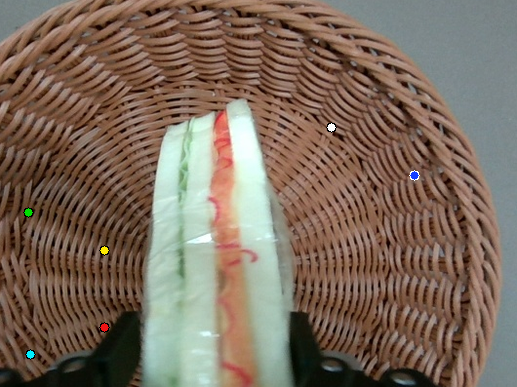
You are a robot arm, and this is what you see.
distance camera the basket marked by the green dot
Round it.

22 centimetres, roughly.

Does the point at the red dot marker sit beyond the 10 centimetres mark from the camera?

Yes.

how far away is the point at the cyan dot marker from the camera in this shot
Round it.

Around 22 centimetres.

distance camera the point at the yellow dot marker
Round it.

Its depth is about 22 centimetres.

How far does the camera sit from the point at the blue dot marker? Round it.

Approximately 20 centimetres.

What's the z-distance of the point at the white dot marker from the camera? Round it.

Depth: 22 centimetres.

